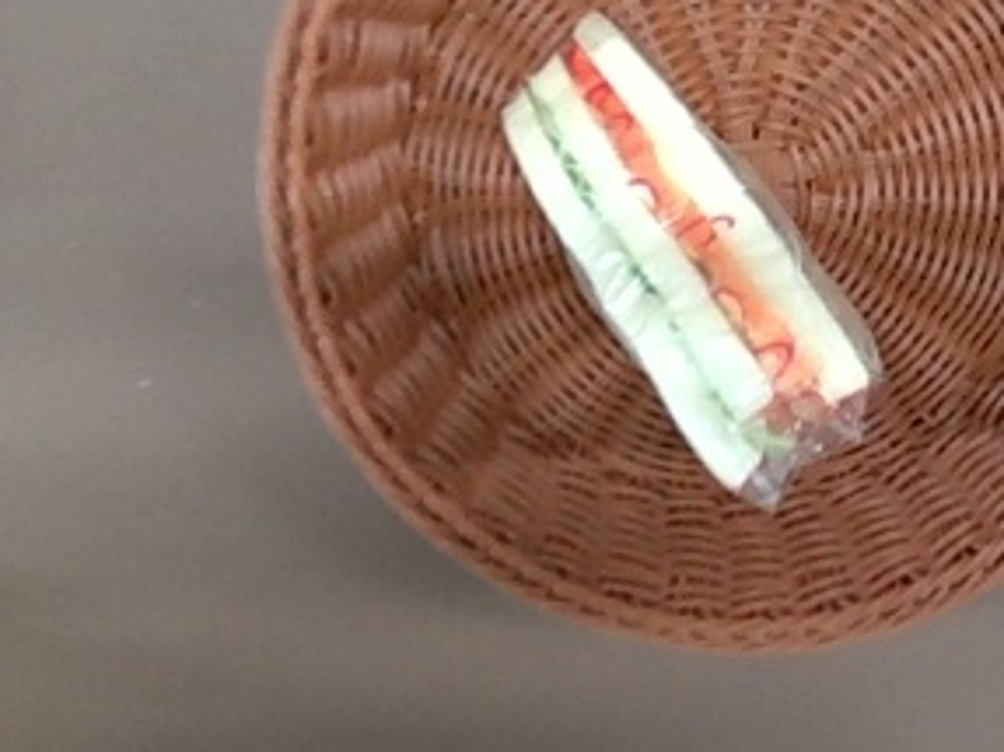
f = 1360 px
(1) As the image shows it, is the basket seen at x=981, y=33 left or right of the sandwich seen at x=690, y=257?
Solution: right
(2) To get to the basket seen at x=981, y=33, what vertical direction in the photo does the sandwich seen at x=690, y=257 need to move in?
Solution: up
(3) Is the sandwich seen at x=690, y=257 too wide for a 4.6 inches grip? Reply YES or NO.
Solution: NO
